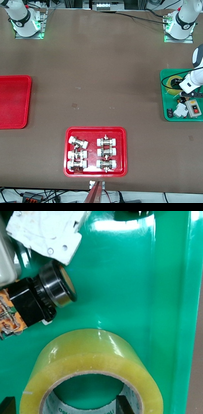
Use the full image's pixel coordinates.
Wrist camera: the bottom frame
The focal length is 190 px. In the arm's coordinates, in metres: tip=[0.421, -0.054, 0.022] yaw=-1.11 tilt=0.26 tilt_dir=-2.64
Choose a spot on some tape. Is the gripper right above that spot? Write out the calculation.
Tape: at (92, 352)
Spot straight below the gripper: (67, 380)
Offset right in the image: about 0.022 m
Offset up in the image: about 0.053 m
Image right, in the arm's axes = (cos(yaw), sin(yaw)) = (cos(-1.11), sin(-1.11)) = (0.445, -0.896)
Image up, in the arm's axes = (-sin(yaw), cos(yaw)) = (0.896, 0.445)
Move = offset right * image right + offset up * image up = 0.022 * (0.445, -0.896) + 0.053 * (0.896, 0.445) = (0.057, 0.004) m
Goal = tip + move = (0.421, -0.054) + (0.057, 0.004) = (0.478, -0.050) m
Distance to move = sqrt(0.057^2 + 0.004^2) = 0.057 m
Lined up (within 0.02 m)? 0.057 >= 0.02, so no
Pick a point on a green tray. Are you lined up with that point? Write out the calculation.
Green tray: at (175, 308)
Spot straight below the gripper: (67, 380)
Offset right in the image: about 0.088 m
Offset up in the image: about 0.078 m
Image right, in the arm's axes = (cos(yaw), sin(yaw)) = (cos(-1.11), sin(-1.11)) = (0.445, -0.896)
Image up, in the arm's axes = (-sin(yaw), cos(yaw)) = (0.896, 0.445)
Move = offset right * image right + offset up * image up = 0.088 * (0.445, -0.896) + 0.078 * (0.896, 0.445) = (0.109, -0.044) m
Goal = tip + move = (0.421, -0.054) + (0.109, -0.044) = (0.530, -0.098) m
Distance to move = sqrt(0.109^2 + (-0.044)^2) = 0.118 m
Lined up (within 0.02 m)? 0.118 >= 0.02, so no
